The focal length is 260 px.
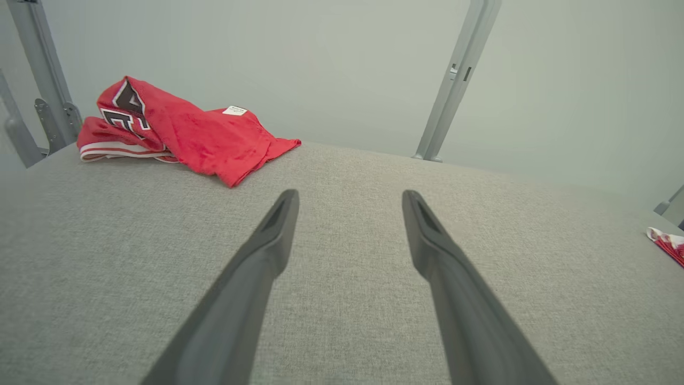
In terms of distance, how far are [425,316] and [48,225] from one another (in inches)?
12.95

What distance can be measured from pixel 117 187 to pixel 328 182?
0.23 metres

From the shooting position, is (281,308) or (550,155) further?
(550,155)

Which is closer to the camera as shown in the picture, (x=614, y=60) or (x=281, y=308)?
(x=281, y=308)

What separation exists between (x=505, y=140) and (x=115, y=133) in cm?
89.5

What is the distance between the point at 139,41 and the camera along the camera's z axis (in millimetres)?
595

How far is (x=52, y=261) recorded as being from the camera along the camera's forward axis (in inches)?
7.42

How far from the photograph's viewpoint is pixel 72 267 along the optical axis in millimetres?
188

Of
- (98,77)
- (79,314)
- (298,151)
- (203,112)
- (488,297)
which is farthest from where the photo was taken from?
(98,77)

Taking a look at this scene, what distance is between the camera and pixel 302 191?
0.31 metres

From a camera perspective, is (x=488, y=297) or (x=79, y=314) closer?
(x=488, y=297)

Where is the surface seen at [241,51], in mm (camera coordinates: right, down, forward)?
(-240, -318, 619)

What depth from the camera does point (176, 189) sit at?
275 mm

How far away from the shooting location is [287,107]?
69.7 centimetres

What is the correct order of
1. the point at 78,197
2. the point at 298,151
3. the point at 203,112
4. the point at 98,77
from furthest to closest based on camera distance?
the point at 98,77 → the point at 298,151 → the point at 203,112 → the point at 78,197

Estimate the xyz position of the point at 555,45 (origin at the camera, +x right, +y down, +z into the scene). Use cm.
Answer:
(54.0, -34.9, 63.5)

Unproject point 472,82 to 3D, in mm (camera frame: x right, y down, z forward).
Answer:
(345, -268, 683)

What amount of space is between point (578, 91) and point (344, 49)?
657 mm

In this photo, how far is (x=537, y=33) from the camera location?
62.1cm

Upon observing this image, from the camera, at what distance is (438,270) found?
7.3cm

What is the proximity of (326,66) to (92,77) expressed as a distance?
596 mm

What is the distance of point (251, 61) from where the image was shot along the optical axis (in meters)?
0.63

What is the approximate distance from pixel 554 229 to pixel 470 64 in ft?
1.59
